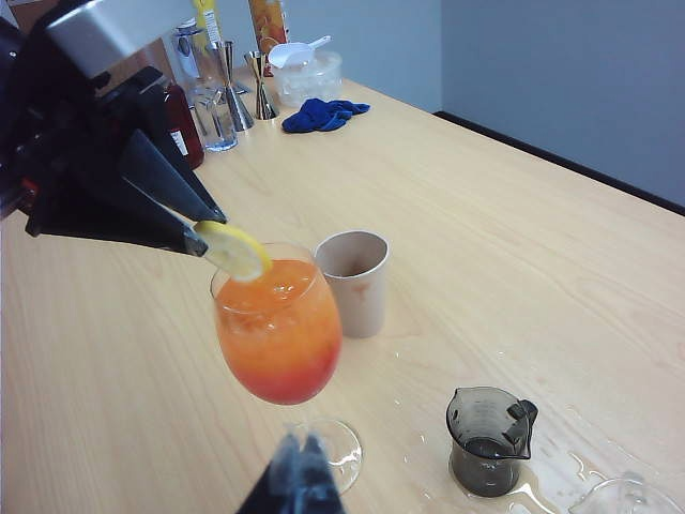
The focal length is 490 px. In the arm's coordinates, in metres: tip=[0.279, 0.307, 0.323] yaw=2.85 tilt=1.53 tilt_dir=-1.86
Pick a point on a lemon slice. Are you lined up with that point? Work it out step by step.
Lemon slice: pixel (233, 252)
Going straight down, the gripper lands: below the image
Gap right in the image ≈ -0.071 m
Gap up in the image ≈ 0.183 m
Image right, in the arm's axes = (cos(yaw), sin(yaw)) = (cos(2.85), sin(2.85)) = (-0.958, 0.287)
Image up, in the arm's axes = (-sin(yaw), cos(yaw)) = (-0.287, -0.958)
Move = gap right * image right + gap up * image up = -0.071 * (-0.958, 0.287) + 0.183 * (-0.287, -0.958) = (0.015, -0.196) m
Target = tip + move = (0.279, 0.307) + (0.015, -0.196) = (0.294, 0.111) m
Length of the move = sqrt(0.015^2 + (-0.196)^2) = 0.197 m
Lined up (within 0.02 m)? 0.197 >= 0.02, so no
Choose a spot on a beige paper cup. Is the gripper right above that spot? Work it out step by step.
Beige paper cup: pixel (350, 257)
Going straight down, the gripper lands: below the image
Gap right in the image ≈ -0.015 m
Gap up in the image ≈ 0.365 m
Image right, in the arm's axes = (cos(yaw), sin(yaw)) = (cos(2.85), sin(2.85)) = (-0.958, 0.287)
Image up, in the arm's axes = (-sin(yaw), cos(yaw)) = (-0.287, -0.958)
Move = gap right * image right + gap up * image up = -0.015 * (-0.958, 0.287) + 0.365 * (-0.287, -0.958) = (-0.090, -0.354) m
Target = tip + move = (0.279, 0.307) + (-0.090, -0.354) = (0.189, -0.047) m
Length of the move = sqrt((-0.090)^2 + (-0.354)^2) = 0.365 m
Lined up (within 0.02 m)? 0.365 >= 0.02, so no
